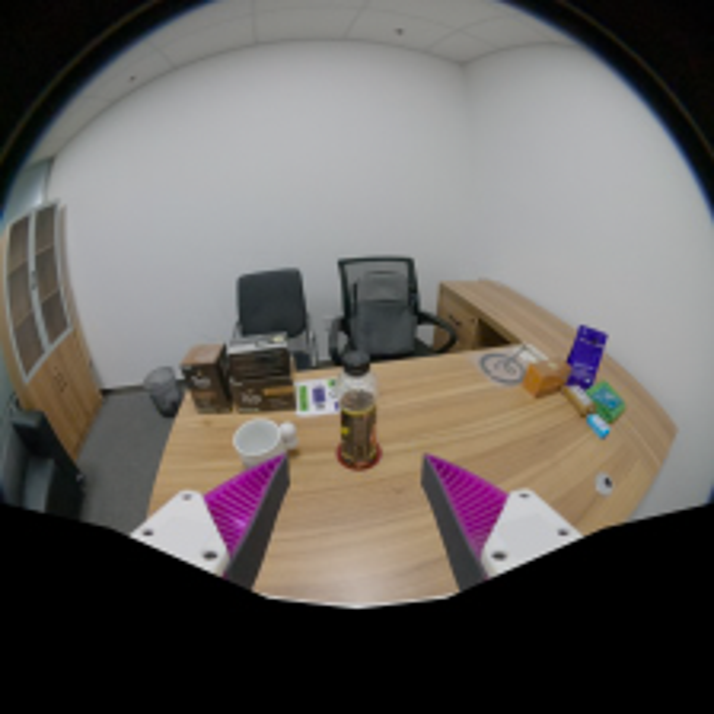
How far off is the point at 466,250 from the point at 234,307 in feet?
5.654

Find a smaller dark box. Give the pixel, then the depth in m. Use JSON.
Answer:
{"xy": [262, 384], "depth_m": 0.594}

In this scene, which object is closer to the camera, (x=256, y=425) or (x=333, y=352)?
(x=256, y=425)

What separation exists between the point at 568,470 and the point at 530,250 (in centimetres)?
133.6

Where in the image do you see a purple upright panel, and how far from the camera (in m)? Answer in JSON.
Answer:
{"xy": [584, 352], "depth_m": 0.642}

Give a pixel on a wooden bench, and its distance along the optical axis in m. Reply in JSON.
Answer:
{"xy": [368, 537], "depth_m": 0.377}

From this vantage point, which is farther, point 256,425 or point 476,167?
point 476,167

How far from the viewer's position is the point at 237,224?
4.835 feet

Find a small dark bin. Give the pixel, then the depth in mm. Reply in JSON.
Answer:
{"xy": [164, 387], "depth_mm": 1540}

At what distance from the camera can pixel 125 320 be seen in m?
1.535

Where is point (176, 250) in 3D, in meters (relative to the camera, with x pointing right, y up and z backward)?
(-1.189, 0.688, -1.435)

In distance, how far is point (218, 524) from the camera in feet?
0.259

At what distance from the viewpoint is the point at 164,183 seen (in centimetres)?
116.5

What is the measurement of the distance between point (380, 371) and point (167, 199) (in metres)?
1.725

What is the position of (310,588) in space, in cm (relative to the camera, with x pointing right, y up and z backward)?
(-7.1, -34.2, -29.4)

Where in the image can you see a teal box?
(600, 409)

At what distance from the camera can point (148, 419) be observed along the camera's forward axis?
1.585 metres

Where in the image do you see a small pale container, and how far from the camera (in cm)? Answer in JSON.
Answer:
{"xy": [266, 438], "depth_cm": 50.2}

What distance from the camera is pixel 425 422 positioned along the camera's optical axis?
1.994 feet

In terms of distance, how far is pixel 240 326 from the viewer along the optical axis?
1.518 metres

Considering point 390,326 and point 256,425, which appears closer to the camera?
point 256,425

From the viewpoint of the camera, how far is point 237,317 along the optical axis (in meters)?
1.776

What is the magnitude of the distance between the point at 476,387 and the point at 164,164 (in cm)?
209.0
